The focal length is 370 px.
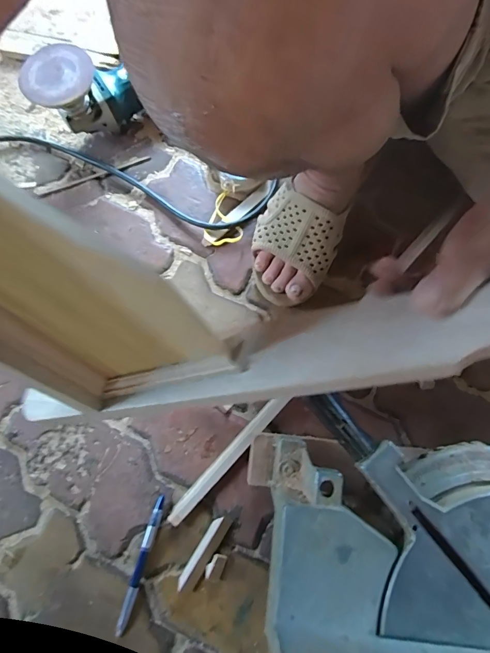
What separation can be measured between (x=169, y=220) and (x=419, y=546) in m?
0.485

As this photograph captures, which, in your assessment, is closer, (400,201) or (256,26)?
(256,26)

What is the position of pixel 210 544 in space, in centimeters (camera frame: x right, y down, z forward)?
(-4.0, 25.3, 43.0)

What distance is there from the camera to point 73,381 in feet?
1.040

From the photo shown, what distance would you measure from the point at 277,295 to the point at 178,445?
0.230m

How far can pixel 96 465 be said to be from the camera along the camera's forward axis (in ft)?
1.515

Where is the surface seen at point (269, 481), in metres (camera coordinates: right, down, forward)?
(0.028, 0.175, 0.419)

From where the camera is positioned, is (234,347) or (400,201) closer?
(234,347)

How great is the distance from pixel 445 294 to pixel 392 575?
25.4cm

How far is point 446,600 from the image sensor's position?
327 mm

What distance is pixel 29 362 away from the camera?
11.21 inches

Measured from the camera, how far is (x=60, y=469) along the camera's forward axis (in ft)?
1.515

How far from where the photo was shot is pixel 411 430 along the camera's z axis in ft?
1.504

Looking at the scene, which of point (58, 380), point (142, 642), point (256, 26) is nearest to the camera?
point (256, 26)

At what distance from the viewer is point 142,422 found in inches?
18.66

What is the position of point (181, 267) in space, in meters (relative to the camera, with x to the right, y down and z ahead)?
(-0.090, -0.084, 0.524)

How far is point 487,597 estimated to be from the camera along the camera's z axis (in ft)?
1.079

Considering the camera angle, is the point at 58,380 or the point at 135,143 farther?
the point at 135,143

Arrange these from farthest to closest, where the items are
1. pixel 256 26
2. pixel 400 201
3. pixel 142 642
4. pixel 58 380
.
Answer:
pixel 400 201, pixel 142 642, pixel 58 380, pixel 256 26

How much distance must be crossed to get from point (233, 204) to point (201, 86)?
42.0 centimetres

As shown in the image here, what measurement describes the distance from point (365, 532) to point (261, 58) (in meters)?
0.362

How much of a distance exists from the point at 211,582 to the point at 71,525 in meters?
0.182

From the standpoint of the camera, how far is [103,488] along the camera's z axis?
45.5 cm
